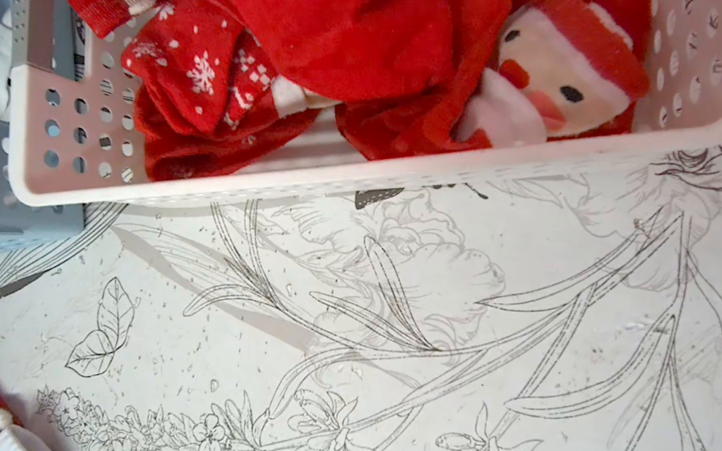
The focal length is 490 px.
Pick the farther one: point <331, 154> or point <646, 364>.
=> point <331, 154>
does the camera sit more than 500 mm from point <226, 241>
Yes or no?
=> no
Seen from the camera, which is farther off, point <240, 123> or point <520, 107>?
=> point <240, 123>
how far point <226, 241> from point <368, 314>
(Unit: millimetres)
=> 93
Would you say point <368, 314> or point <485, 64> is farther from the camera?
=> point <368, 314>
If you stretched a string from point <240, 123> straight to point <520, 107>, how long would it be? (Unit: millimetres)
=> 136
